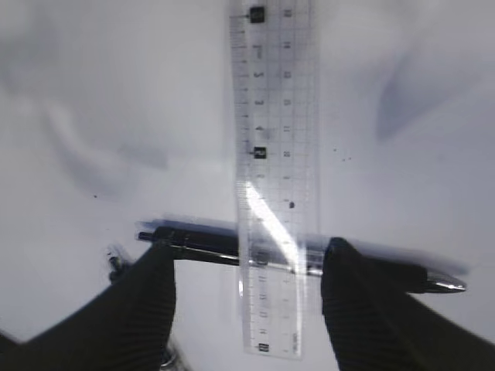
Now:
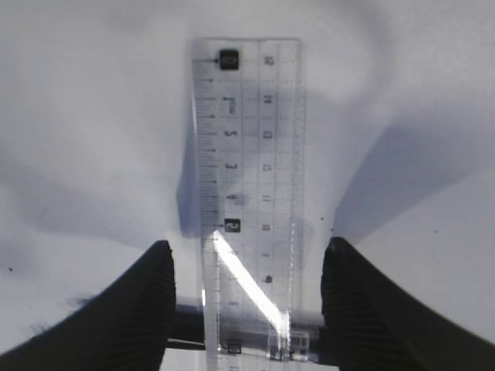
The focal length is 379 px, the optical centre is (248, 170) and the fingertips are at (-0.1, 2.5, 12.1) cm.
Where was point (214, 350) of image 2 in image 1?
[246, 262]
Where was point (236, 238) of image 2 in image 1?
[263, 164]
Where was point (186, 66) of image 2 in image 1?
[224, 22]
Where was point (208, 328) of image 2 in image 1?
[241, 243]
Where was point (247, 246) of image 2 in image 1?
[271, 171]
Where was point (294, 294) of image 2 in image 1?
[312, 216]
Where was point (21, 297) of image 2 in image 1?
[101, 220]
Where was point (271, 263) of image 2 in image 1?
[291, 185]
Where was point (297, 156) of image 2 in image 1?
[310, 91]
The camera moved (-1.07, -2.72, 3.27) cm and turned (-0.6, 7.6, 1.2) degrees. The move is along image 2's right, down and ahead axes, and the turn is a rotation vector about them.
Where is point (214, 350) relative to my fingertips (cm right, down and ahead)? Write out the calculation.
In image 1: (246, 262)
Lens distortion: small
Without the rotation = (246, 262) rotated by (0.6, -7.6, -1.2) degrees = (197, 259)
Parallax in y = 259 - 350 = -91 px
Pixels from centre = 259 - 170 = 89 px
Depth = (focal length * move down - pixels from centre * move ahead) / parallax = (379 * (-2.72) - 89 * 3.27) / (-91) = (-1030.88 - 291.03) / (-91) = -1321.91 / (-91) = 14.5 cm
Right of the camera = (x - centre x) * depth / focal length = (214 - 248) * 14.5 / 379 = -1.3 cm
Down from the camera = (y - centre y) * depth / focal length = (350 - 170) * 14.5 / 379 = 6.9 cm
From the fingertips = (right, down, depth) - fingertips = (-1.3, 6.9, 14.5) - (-0.1, 2.5, 12.1) = (-1.2, 4.4, 2.4) cm
If I closed now, would that point be between the fingertips? no
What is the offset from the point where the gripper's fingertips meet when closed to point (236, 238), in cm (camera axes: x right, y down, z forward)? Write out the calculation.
In image 1: (263, 164)
Lens distortion: small
Without the rotation = (263, 164) rotated by (0.6, -7.6, -1.2) degrees = (212, 160)
Parallax in y = 160 - 238 = -78 px
Pixels from centre = 160 - 170 = -10 px
Depth = (focal length * move down - pixels from centre * move ahead) / parallax = (379 * (-2.72) - (-10) * 3.27) / (-78) = (-1030.88 - (-32.7)) / (-78) = -998.18 / (-78) = 12.8 cm
Right of the camera = (x - centre x) * depth / focal length = (236 - 248) * 12.8 / 379 = -0.4 cm
Down from the camera = (y - centre y) * depth / focal length = (238 - 170) * 12.8 / 379 = 2.3 cm
From the fingertips = (right, down, depth) - fingertips = (-0.4, 2.3, 12.8) - (-0.1, 2.5, 12.1) = (-0.3, -0.2, 0.7) cm
If I closed now, would that point be between the fingertips? maybe
